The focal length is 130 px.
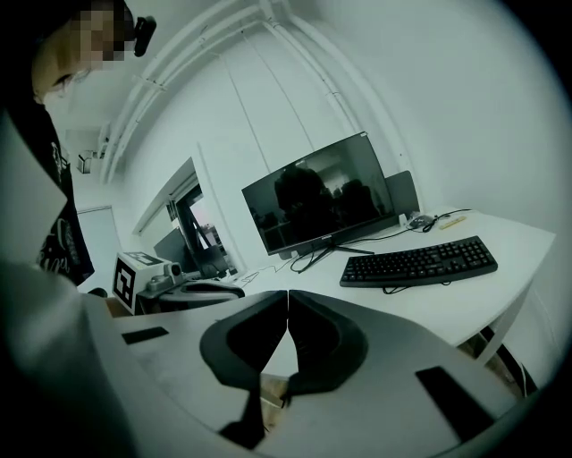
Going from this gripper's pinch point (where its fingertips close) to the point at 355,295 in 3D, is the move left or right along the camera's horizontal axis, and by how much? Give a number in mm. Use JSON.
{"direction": "right", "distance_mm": 200}

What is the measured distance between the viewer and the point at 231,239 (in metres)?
1.003

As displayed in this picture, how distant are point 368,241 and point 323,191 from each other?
0.330 m

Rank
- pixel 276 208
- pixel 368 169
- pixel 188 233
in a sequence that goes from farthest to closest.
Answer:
pixel 188 233 > pixel 276 208 > pixel 368 169

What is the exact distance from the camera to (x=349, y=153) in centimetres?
48.4

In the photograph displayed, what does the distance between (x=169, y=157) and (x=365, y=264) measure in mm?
1797

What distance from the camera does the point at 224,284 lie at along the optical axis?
0.174m

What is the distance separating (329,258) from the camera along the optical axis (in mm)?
610

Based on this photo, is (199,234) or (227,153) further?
(199,234)

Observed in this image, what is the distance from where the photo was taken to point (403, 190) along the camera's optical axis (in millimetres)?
533

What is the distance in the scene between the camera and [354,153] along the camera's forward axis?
18.82 inches

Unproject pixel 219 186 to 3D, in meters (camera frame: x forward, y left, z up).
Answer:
(0.953, 0.513, 0.295)

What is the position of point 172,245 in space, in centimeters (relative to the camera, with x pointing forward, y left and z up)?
(84.2, 86.8, -15.5)

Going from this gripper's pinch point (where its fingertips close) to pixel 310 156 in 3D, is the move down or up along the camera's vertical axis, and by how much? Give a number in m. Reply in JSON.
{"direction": "up", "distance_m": 0.341}

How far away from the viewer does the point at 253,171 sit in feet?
2.836

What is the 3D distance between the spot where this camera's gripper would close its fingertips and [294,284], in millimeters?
459

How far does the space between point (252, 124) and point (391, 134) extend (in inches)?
34.06

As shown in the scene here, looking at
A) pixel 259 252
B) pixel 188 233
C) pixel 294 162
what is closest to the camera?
pixel 294 162

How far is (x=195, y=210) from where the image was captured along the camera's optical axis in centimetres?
145.4

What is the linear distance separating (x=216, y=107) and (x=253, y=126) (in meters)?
0.447

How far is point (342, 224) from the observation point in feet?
1.822

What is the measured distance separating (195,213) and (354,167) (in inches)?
66.76

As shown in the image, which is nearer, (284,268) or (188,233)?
(284,268)

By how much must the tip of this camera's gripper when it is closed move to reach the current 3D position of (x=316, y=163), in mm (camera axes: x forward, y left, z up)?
(426, -133, 312)

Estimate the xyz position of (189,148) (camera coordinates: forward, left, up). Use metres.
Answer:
(0.957, 0.856, 0.675)

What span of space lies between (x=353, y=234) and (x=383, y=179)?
30.8cm

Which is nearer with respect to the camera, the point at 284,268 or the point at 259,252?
the point at 284,268
